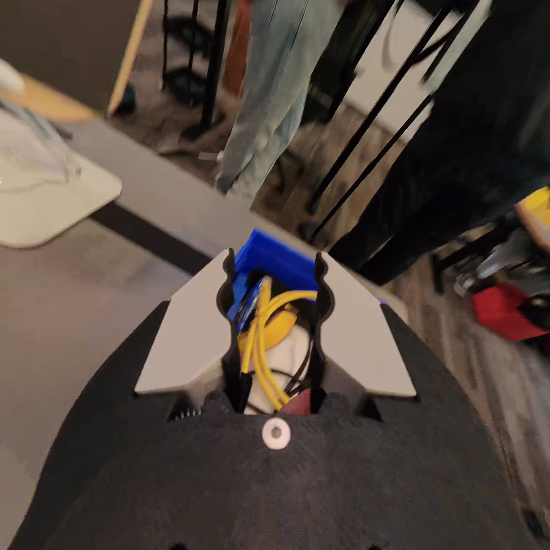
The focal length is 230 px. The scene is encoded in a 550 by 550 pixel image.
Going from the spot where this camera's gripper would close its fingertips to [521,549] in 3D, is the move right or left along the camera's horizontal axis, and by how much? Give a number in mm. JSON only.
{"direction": "right", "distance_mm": 41}

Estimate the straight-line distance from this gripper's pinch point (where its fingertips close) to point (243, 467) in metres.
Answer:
0.120

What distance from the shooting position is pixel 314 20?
673mm

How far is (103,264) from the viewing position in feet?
0.982

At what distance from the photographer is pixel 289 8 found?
64.8 centimetres

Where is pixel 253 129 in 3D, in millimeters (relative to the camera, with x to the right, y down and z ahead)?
(-91, -611, 972)

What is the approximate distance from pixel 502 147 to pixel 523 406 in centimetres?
201.3

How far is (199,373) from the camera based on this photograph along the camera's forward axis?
2.57 inches

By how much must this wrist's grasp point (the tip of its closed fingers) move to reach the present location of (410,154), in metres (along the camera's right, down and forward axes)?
(0.433, -0.370, 0.587)

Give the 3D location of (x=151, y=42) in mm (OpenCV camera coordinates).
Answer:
(-1146, -2160, 2144)

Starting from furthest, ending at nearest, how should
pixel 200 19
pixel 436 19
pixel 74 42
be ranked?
pixel 200 19, pixel 436 19, pixel 74 42

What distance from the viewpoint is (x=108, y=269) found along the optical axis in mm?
299

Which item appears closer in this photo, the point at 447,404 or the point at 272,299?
the point at 447,404

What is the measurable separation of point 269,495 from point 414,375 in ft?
0.159

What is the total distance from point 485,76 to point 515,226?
1.619 meters

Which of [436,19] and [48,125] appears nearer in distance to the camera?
[48,125]

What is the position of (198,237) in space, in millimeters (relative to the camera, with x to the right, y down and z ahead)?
(-125, -61, 378)

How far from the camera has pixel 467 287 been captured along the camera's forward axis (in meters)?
2.053

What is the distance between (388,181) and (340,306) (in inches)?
35.45

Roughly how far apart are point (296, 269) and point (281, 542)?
288 millimetres

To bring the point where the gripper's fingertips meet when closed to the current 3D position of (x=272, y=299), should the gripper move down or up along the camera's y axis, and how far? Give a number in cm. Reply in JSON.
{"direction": "down", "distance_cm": 4.2}

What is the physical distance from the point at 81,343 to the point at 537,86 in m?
0.941

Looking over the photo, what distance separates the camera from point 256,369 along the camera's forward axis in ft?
0.724

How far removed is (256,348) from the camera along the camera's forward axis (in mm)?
224

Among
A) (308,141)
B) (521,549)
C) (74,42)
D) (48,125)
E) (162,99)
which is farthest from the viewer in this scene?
(308,141)

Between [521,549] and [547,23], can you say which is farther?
[547,23]

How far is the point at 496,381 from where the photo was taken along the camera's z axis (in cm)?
165.5
